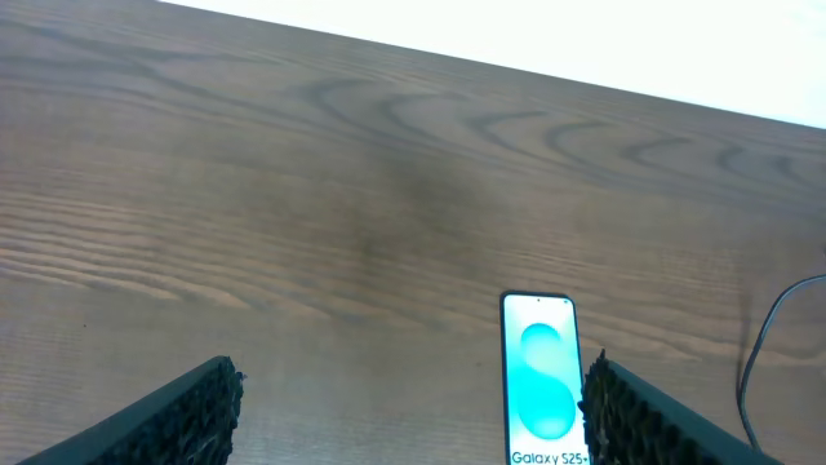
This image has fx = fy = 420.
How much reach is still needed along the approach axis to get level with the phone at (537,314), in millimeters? Counting only the direction the gripper points, the phone at (537,314) is ahead of the jaw tips by 262 mm.
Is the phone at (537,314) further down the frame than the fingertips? No.
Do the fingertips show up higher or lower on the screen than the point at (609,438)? In the image, the fingertips appear higher than the point at (609,438).
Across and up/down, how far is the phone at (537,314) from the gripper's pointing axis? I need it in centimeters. Aligning the claw with the phone at (537,314) in the end effector's frame takes 12 cm right and 18 cm down.
